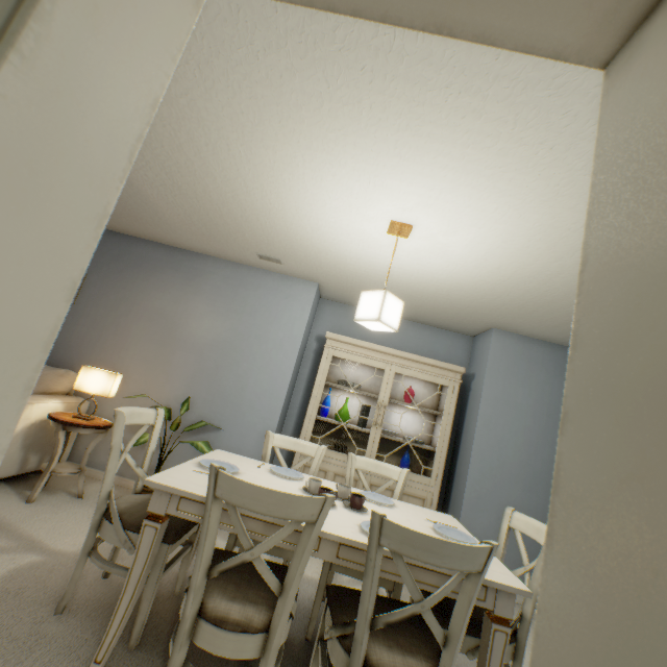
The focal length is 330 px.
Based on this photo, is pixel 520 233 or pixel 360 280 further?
pixel 360 280

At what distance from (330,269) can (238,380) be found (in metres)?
1.49

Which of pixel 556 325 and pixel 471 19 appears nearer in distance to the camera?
pixel 471 19

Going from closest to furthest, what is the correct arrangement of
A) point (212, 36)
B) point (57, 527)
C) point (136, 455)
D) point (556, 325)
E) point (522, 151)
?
point (212, 36)
point (522, 151)
point (57, 527)
point (556, 325)
point (136, 455)

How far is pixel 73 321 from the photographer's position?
3578mm

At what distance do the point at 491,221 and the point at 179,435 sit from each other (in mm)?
3285

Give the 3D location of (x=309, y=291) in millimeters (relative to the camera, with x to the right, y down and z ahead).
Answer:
(-268, -462, 3654)

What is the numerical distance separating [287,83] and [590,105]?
1133 mm

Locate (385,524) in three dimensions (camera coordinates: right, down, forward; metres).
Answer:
(0.18, 0.67, 1.17)

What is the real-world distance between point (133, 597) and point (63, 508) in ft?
5.58

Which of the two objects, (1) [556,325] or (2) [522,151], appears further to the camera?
(1) [556,325]

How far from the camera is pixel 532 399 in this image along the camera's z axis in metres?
3.43

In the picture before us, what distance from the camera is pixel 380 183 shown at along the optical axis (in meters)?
1.83

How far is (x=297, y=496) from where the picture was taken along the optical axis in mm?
1169

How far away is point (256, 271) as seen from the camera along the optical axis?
3.70m

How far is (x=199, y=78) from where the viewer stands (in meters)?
1.47

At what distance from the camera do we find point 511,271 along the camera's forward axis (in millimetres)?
2357

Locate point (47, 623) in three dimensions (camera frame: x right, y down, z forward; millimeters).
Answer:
(-1316, 1335, 1534)

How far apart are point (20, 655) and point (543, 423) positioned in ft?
13.1

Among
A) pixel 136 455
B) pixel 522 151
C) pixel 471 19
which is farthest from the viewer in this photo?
pixel 136 455

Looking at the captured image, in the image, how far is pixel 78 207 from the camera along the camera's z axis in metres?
0.56

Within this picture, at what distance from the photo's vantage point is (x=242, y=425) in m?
3.37

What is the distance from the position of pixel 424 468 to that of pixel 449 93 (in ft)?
11.3
